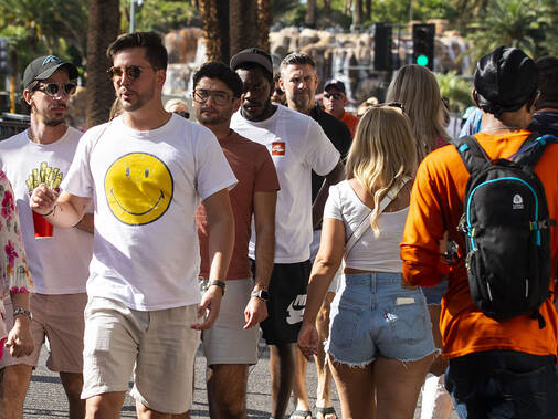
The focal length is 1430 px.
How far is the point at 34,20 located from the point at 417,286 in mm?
64435

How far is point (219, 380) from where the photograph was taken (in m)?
6.74

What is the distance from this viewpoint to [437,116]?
22.3 ft

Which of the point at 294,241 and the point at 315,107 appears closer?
the point at 294,241

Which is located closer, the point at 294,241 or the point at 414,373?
the point at 414,373

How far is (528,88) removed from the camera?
199 inches

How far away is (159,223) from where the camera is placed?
18.9 ft

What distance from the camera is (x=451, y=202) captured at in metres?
4.98

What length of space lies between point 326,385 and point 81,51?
64.8 meters

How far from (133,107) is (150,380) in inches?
43.9

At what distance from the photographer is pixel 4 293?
560cm

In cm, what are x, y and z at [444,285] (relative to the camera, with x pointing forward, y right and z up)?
(662, 75, -35)

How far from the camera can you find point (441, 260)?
5.02m

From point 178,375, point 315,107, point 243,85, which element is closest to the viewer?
point 178,375

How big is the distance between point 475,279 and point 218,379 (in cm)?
223

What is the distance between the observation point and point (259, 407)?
936 cm

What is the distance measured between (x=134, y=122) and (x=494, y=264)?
71.5 inches

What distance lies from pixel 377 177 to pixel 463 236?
1.27 metres

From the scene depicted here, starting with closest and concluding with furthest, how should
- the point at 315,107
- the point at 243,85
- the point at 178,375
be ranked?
the point at 178,375 → the point at 243,85 → the point at 315,107

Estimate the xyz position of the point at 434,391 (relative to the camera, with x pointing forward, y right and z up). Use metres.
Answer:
(7.00, 0.75, -0.88)

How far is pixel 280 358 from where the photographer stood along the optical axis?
790 cm

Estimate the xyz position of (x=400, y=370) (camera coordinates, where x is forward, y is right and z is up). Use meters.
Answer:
(5.97, 0.50, -0.66)

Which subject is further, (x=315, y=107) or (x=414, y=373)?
(x=315, y=107)
